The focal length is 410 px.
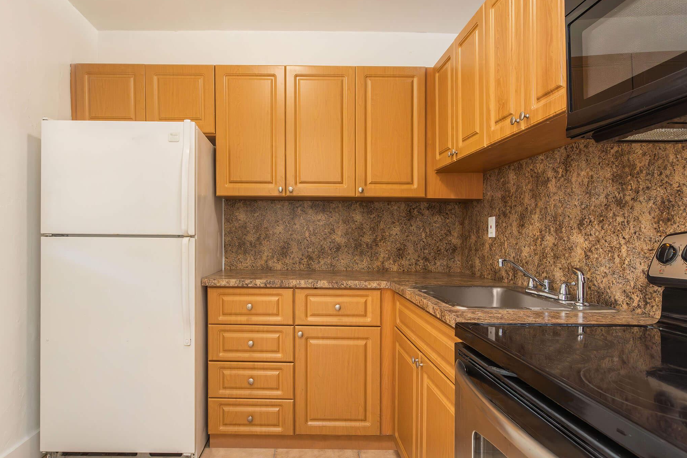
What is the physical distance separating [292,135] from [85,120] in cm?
119

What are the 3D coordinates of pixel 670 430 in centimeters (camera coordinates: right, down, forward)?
(39, 24, 50)

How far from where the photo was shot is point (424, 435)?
5.13 feet

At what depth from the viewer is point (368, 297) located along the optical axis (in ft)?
7.13

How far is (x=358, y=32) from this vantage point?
109 inches

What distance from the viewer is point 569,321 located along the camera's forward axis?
1193 millimetres

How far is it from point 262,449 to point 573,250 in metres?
1.78

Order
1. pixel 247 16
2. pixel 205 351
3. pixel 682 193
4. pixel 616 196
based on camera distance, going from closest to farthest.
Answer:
pixel 682 193, pixel 616 196, pixel 205 351, pixel 247 16

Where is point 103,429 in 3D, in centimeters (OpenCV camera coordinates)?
(-116, 97, 192)

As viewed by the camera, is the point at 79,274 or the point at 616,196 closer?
the point at 616,196

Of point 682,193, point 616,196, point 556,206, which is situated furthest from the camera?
point 556,206

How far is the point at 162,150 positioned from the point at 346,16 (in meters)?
1.41

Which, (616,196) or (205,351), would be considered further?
(205,351)

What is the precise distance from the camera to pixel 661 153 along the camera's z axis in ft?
4.12

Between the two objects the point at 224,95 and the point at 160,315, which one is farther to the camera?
the point at 224,95

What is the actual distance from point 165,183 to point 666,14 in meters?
1.87

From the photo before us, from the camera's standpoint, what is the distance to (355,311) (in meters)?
2.17

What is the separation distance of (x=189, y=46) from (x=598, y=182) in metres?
2.48

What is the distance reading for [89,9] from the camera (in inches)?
95.1

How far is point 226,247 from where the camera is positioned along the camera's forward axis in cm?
268

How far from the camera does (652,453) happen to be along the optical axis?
1.61ft

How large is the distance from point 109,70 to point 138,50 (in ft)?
1.34

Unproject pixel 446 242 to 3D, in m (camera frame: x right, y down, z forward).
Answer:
(0.68, 0.09, 2.78)
